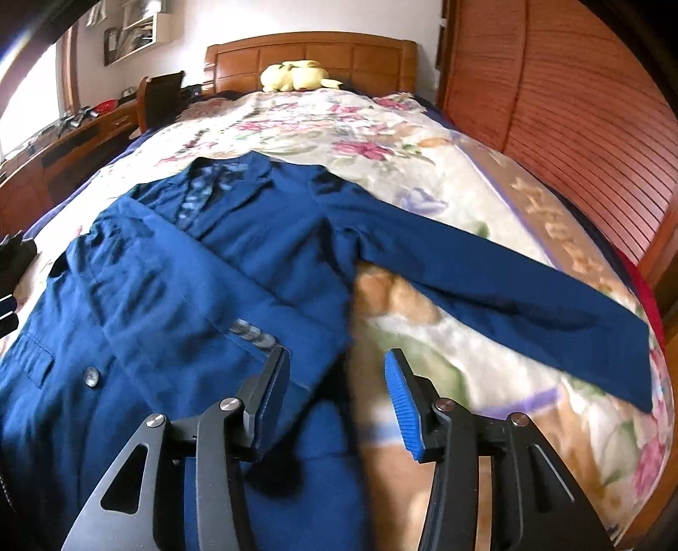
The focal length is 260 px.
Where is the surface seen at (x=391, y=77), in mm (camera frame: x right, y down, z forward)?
(330, -1297, 1269)

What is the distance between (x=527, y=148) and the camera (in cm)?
50.8

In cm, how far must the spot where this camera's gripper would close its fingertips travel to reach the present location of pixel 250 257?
17.0

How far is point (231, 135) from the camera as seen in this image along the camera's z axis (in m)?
0.71

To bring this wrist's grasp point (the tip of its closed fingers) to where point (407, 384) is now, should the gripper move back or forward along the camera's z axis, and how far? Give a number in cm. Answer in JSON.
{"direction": "back", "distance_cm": 4.4}

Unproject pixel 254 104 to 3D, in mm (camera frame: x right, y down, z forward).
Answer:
(-446, -977, 1146)

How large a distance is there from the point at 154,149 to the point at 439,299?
101.6 cm

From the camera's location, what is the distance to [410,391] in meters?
0.08

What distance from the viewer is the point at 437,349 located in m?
0.22

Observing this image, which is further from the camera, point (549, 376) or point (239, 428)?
point (549, 376)

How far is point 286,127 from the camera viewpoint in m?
0.74

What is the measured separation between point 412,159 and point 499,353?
0.46 m

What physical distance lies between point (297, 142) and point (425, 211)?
0.40 m

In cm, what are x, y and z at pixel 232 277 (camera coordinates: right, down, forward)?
(-9.6, -0.8, 23.2)

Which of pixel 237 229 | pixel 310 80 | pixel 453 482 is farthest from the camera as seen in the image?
pixel 310 80

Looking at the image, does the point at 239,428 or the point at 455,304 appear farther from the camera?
the point at 455,304

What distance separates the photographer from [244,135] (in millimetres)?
698

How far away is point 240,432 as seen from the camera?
6.4 cm

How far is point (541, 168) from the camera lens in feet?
1.55

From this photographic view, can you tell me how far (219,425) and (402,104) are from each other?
158.8 cm

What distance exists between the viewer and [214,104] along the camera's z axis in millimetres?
1218

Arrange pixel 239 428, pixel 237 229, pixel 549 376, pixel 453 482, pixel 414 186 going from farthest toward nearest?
pixel 414 186
pixel 237 229
pixel 549 376
pixel 239 428
pixel 453 482

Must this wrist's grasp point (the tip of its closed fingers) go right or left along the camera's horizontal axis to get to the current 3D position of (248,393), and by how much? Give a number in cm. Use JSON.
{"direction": "left", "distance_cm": 3.0}

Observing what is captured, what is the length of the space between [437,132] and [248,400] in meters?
0.71

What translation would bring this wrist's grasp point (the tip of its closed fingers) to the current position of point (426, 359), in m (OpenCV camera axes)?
(0.072, 0.024, 0.081)

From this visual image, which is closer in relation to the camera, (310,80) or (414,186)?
(414,186)

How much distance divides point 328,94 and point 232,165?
110.7 cm
